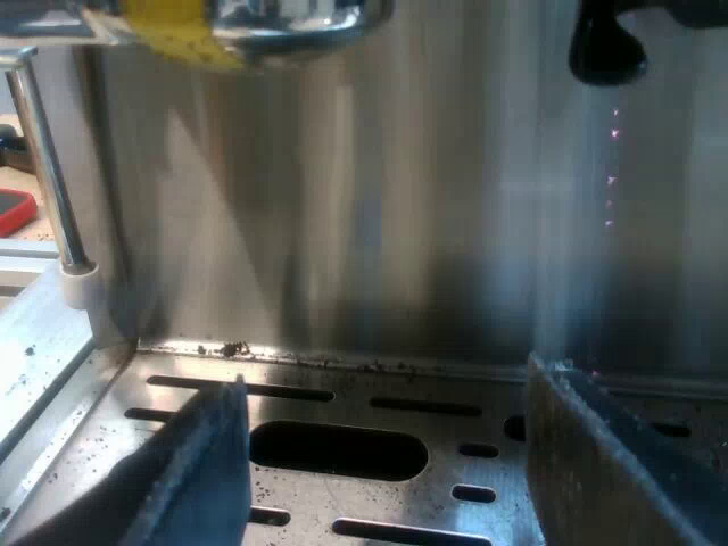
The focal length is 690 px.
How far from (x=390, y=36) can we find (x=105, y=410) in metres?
0.15

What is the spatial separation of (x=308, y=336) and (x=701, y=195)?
0.13 m

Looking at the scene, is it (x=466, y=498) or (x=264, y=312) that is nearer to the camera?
(x=466, y=498)

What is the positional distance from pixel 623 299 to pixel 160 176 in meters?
0.15

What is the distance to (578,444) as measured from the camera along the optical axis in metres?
0.10

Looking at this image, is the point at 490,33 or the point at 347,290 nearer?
the point at 490,33

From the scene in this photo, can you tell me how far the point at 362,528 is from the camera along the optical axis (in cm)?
18.8

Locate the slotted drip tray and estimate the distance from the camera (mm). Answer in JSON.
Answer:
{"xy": [341, 398], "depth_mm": 231}

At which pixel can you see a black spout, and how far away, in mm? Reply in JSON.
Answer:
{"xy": [603, 46], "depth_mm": 113}

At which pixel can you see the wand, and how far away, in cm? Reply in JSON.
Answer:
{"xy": [46, 171], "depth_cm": 21.9}

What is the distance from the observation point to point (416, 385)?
0.23m

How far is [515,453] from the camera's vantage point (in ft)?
0.68

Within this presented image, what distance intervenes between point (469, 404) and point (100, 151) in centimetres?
14.2

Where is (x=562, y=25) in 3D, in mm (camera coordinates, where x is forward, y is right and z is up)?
(181, 49, 67)

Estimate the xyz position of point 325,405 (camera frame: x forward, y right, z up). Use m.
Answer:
(0.229, -0.016, -0.040)

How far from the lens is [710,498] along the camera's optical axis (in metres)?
0.08

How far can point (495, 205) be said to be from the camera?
0.21 m

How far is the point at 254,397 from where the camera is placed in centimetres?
23.4

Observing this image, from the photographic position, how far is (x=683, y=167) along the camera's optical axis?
0.19 metres
